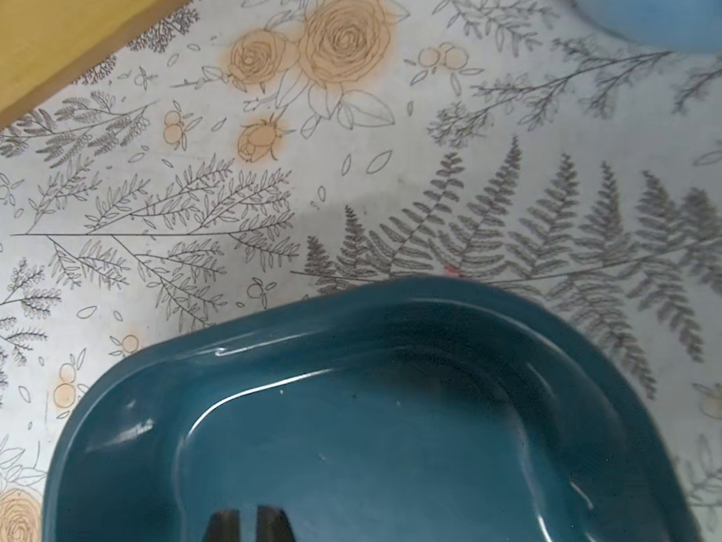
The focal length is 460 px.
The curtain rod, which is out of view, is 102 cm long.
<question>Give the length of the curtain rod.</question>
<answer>102 cm</answer>
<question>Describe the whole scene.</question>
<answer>A glossy teal tub sits on a whitish surface printed with ferns, leafy sprigs and orange flowers. Part of a yellow object shows in the top left corner, and part of a light blue one in the top right. Two dark gripper tips poke in at the bottom edge.</answer>
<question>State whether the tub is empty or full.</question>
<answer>It looks empty.</answer>
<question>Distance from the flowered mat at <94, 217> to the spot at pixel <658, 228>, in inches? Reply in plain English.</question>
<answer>Looks like 9.2 inches.</answer>
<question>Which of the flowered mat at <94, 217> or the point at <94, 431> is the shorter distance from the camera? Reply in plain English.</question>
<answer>the point at <94, 431></answer>
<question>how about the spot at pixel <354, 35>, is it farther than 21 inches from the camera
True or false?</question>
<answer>False.</answer>
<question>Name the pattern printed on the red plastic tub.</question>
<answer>The tub is plain teal, not red.</answer>
